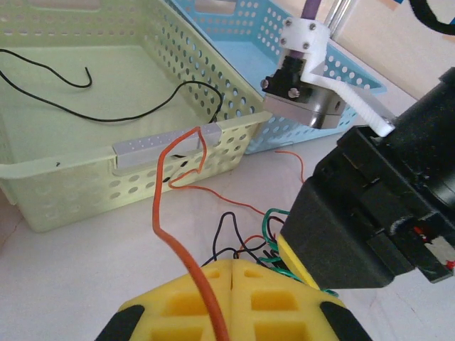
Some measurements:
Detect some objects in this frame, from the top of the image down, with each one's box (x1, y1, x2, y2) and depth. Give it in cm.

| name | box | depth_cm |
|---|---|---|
| light green plastic basket | [0, 0, 271, 232] | 15.2 |
| blue plastic basket | [168, 0, 386, 153] | 52.9 |

